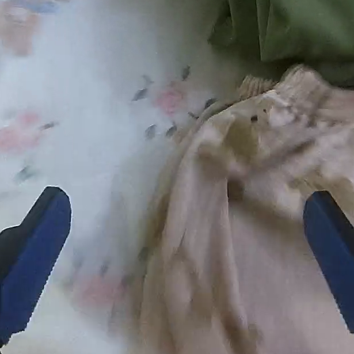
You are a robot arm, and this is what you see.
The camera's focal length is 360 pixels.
> Tell me the distance from the viewpoint to the point at (261, 125).
(A) 56mm
(B) 98mm
(C) 295mm
(D) 170mm
D
> Given the folded olive garment at (350, 13) and the point at (116, 49), return the one farther from the camera.
(A) the folded olive garment at (350, 13)
(B) the point at (116, 49)
B
> Depth reading at the point at (53, 142)?
(A) 168mm
(B) 361mm
(C) 78mm
A
> what depth is the point at (222, 15) at
(A) 102mm
(B) 182mm
B
> Along the viewing direction, how far away is the point at (58, 296)?
(A) 109mm
(B) 162mm
B
